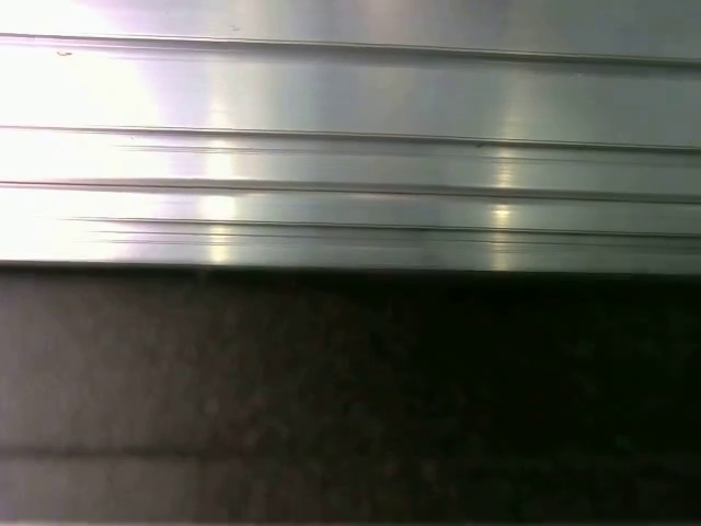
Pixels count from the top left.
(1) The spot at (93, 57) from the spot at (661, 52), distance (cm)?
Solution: Approximately 24.4 centimetres
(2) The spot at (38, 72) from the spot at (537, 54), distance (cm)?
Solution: Approximately 21.4 centimetres
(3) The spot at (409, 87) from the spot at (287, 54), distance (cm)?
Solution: Approximately 5.4 centimetres
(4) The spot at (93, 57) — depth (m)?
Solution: Approximately 0.184 metres
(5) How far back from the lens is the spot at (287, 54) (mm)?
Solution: Approximately 187 millimetres
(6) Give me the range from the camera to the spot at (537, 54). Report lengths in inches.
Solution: Approximately 7.3 inches
